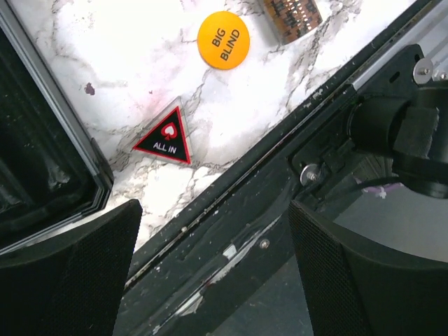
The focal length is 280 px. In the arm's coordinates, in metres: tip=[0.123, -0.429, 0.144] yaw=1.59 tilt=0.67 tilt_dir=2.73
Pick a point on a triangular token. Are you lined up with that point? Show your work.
Triangular token: pixel (165, 141)
Going straight down, the gripper lands at: (178, 158)
Gap right in the picture ≈ -0.012 m
Gap up in the picture ≈ 0.017 m
Picture right, in the arm's axes = (cos(yaw), sin(yaw)) = (cos(1.59), sin(1.59)) = (-0.019, 1.000)
Picture up, in the arm's axes = (-sin(yaw), cos(yaw)) = (-1.000, -0.019)
Move = gap right × picture right + gap up × picture up = -0.012 × (-0.019, 1.000) + 0.017 × (-1.000, -0.019) = (-0.017, -0.012) m
Target = tip + move = (0.123, -0.429) + (-0.017, -0.012) = (0.106, -0.441) m
Distance to move = √((-0.017)² + (-0.012)²) = 0.021 m
Lined up (within 0.02 m)? 0.021 ≥ 0.02, so no
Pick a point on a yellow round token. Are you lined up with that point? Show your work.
Yellow round token: pixel (222, 36)
Going straight down, the gripper lands at: (178, 158)
Gap right in the picture ≈ 0.045 m
Gap up in the picture ≈ 0.109 m
Picture right, in the arm's axes = (cos(yaw), sin(yaw)) = (cos(1.59), sin(1.59)) = (-0.019, 1.000)
Picture up, in the arm's axes = (-sin(yaw), cos(yaw)) = (-1.000, -0.019)
Move = gap right × picture right + gap up × picture up = 0.045 × (-0.019, 1.000) + 0.109 × (-1.000, -0.019) = (-0.110, 0.043) m
Target = tip + move = (0.123, -0.429) + (-0.110, 0.043) = (0.013, -0.386) m
Distance to move = √((-0.110)² + 0.043²) = 0.118 m
Lined up (within 0.02 m)? 0.118 ≥ 0.02, so no
